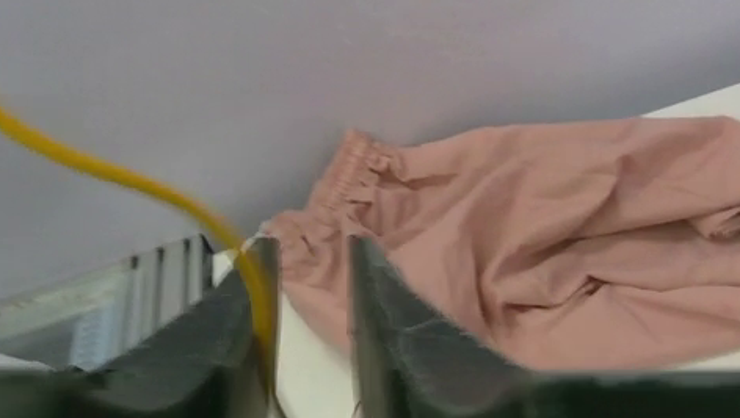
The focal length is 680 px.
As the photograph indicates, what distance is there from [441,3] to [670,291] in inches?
12.05

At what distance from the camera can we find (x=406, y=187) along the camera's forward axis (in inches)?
25.59

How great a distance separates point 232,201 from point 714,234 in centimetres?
43.2

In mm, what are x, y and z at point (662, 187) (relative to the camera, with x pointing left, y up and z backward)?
(-220, 17, -531)

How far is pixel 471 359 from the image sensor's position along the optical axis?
0.272ft

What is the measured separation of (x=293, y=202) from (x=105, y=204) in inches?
7.52

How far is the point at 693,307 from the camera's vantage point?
0.465 metres

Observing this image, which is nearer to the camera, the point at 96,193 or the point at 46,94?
the point at 46,94

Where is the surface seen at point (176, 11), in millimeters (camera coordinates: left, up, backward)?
(166, 169, -561)

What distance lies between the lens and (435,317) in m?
0.100

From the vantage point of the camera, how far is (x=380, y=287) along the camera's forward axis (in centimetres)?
11.0

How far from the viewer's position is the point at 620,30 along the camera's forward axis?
659mm

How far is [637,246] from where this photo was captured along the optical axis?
0.531 m

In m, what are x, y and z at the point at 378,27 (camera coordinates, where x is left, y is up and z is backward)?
(-0.007, 0.165, -0.608)

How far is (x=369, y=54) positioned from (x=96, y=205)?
31.1cm

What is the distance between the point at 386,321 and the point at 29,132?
602 mm

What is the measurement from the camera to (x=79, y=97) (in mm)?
591

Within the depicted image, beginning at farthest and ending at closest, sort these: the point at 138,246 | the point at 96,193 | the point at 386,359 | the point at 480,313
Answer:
the point at 138,246
the point at 96,193
the point at 480,313
the point at 386,359

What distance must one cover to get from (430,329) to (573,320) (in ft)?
1.364

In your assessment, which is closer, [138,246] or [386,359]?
[386,359]

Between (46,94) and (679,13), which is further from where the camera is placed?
(679,13)

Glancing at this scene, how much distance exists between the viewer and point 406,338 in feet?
0.294

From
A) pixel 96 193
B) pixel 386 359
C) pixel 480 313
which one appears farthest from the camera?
pixel 96 193
